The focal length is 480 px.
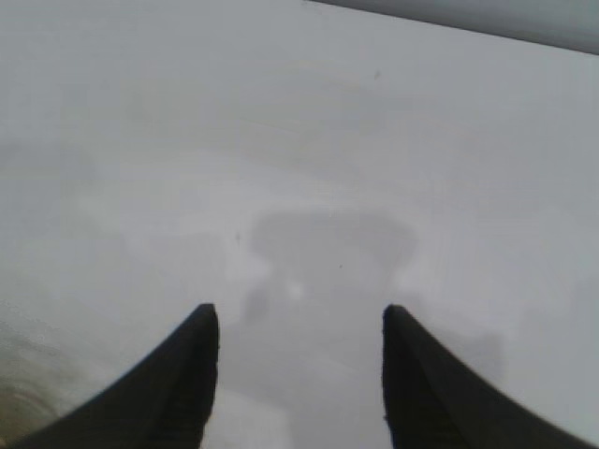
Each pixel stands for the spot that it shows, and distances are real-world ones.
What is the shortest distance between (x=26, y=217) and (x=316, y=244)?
0.594 ft

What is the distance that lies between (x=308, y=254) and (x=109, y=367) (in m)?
0.13

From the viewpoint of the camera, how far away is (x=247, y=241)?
28.9cm

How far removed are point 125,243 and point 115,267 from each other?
0.049ft

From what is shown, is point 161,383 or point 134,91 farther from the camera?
point 134,91

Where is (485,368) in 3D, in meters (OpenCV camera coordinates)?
(0.100, 0.084, 0.266)

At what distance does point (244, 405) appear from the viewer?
264 millimetres

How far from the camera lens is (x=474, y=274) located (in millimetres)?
277

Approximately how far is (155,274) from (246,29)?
178 millimetres

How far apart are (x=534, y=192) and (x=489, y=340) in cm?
9.3

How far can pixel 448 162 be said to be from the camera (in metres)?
0.30

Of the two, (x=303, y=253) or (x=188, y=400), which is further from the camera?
(x=303, y=253)

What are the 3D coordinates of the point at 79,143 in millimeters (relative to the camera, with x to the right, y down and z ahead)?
(-145, -46, 313)

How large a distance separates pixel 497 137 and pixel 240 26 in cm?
18.8

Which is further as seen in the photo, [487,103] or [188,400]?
[487,103]

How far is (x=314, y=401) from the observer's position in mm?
263

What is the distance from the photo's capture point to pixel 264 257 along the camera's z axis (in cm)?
28.6

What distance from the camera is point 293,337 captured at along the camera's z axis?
272 mm

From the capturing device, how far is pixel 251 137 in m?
0.31

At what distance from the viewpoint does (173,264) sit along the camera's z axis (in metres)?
0.29

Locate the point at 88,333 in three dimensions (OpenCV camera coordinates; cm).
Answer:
(-12.4, 6.9, 27.9)
